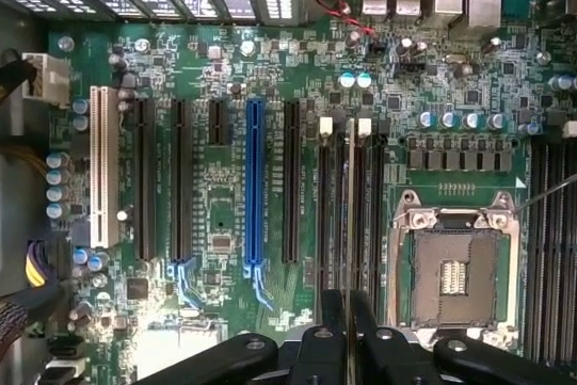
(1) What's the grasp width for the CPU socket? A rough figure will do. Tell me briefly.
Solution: Maybe 48 millimeters.
